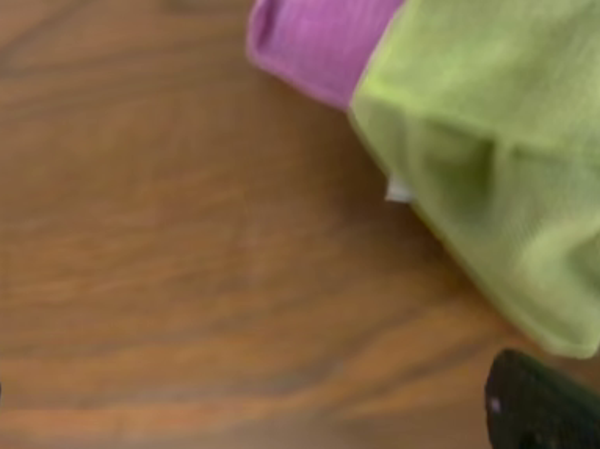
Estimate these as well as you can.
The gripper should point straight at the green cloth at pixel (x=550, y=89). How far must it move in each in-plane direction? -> Go 118 mm to the right and 29 mm up.
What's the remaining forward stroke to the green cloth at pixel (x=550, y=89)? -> 121 mm or so.
